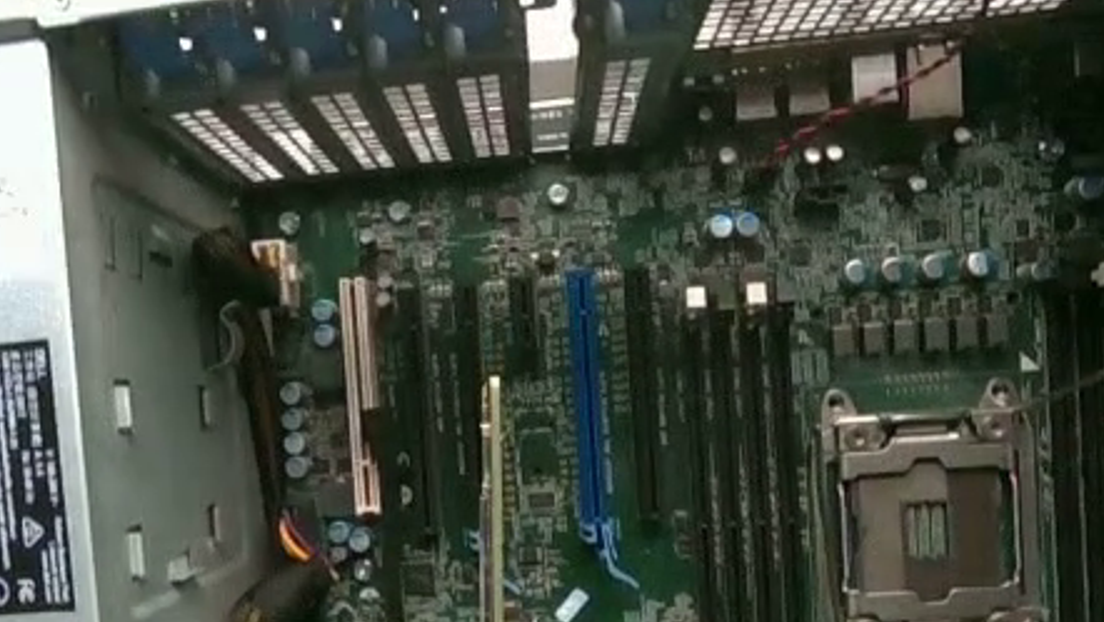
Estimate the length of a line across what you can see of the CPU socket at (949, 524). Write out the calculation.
True span ~ 6.8 cm
Opposite edges: (837, 530), (1034, 520)
Span in pixels = sqrt((1034 - 837)**2 + (530 - 520)**2) = 197 px
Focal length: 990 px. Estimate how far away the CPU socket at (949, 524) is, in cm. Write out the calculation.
Distance from the camera = focal length * true span / span in pixels = 990 * 6.8 / 197 = 34.2 cm
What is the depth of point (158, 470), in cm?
27.6
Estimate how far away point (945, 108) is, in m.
0.314
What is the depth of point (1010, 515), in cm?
34.3
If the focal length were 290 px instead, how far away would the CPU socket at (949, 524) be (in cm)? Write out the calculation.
Distance from the camera = focal length * true span / span in pixels = 290 * 6.8 / 197 = 10.0 cm
